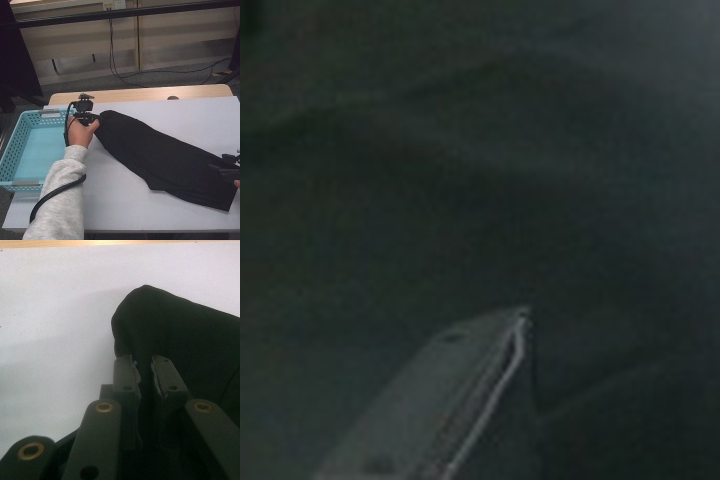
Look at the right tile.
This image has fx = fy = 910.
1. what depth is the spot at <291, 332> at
19.4 cm
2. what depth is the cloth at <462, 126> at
21.1 cm
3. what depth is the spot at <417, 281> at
19.1 cm
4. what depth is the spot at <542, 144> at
20.0 cm
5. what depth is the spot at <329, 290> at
19.7 cm
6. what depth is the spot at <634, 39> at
20.9 cm
